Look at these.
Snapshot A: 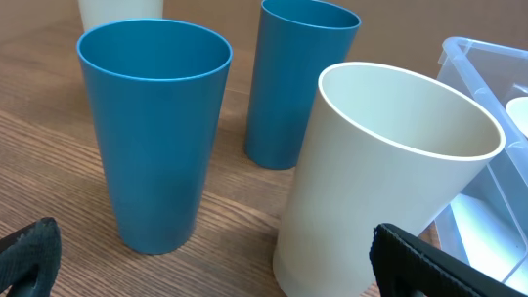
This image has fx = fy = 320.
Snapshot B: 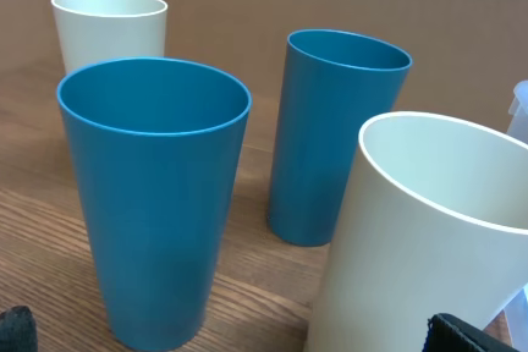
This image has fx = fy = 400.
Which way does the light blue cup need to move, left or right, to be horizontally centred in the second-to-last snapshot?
right
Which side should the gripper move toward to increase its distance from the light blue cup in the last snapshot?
right
